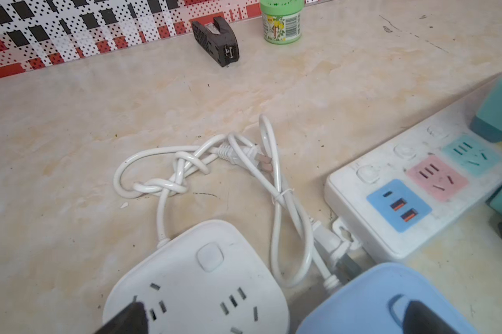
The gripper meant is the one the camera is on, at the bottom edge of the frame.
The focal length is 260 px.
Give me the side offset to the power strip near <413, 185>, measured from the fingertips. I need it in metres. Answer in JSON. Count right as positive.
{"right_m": 0.109}

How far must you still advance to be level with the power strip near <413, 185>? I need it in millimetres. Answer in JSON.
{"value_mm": 114}

